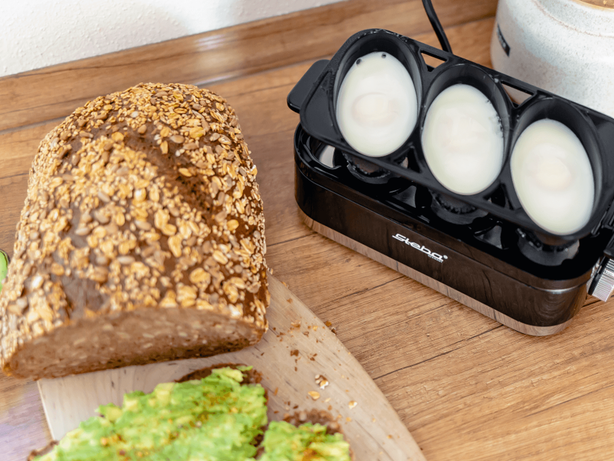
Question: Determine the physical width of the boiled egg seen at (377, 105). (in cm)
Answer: 4.2

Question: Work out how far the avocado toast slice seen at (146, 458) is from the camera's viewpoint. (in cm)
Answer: 44.5

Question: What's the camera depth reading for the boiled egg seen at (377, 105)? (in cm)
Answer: 49.0

